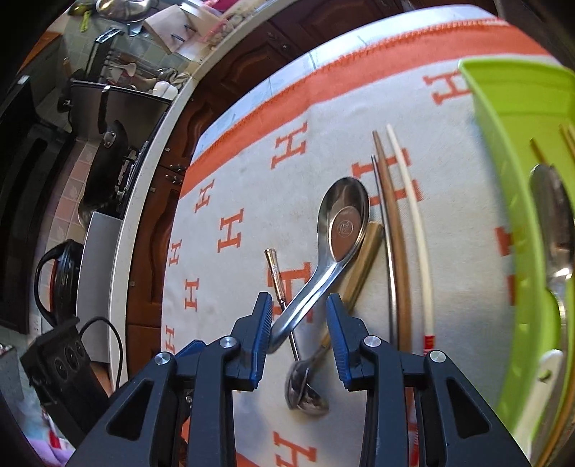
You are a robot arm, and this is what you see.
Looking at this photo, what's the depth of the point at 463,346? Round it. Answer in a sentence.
The photo places the point at 463,346 at a depth of 8 centimetres.
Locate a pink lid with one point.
There isn't a pink lid in this view.
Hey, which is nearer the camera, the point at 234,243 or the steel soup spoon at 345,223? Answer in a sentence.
In this photo, of the point at 234,243 and the steel soup spoon at 345,223, the one closer to the camera is the steel soup spoon at 345,223.
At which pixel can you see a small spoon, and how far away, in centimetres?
305,391, 13 centimetres
